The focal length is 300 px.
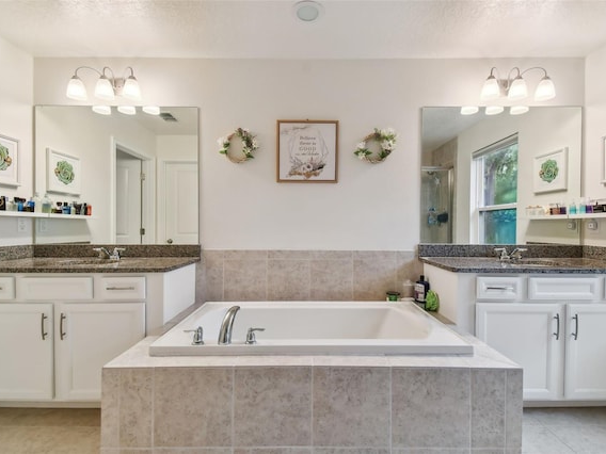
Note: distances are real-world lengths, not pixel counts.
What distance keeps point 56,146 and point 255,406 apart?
2438 mm

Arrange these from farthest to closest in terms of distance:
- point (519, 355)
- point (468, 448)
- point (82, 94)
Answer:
point (82, 94), point (519, 355), point (468, 448)

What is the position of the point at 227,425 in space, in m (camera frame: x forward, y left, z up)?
(1.26, 0.32, -0.84)

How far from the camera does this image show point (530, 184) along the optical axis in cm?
227

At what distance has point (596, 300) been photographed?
5.76 ft

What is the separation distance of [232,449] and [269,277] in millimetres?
1170

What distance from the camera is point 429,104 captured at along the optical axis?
227 cm

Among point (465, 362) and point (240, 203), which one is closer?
point (465, 362)

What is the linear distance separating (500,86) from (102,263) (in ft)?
10.5

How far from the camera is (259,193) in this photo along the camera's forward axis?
2.30m

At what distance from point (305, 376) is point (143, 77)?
7.88 ft

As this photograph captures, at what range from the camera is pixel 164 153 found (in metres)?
2.30

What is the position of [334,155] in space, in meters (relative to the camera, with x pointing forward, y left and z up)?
(2.27, -0.24, 0.55)

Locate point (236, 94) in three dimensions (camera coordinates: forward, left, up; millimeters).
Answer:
(2291, 508, 1016)

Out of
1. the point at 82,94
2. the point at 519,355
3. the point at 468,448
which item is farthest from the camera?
the point at 82,94

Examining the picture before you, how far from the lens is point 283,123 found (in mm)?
2271

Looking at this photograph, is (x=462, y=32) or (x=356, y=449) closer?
(x=356, y=449)

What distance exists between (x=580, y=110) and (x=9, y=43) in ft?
13.8

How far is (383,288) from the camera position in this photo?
2.28 metres

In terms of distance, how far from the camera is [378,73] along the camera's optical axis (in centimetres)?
226

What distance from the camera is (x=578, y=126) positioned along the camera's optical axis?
2.24 meters

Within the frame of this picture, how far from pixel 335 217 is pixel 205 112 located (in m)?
1.28

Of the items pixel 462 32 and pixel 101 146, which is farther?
pixel 101 146
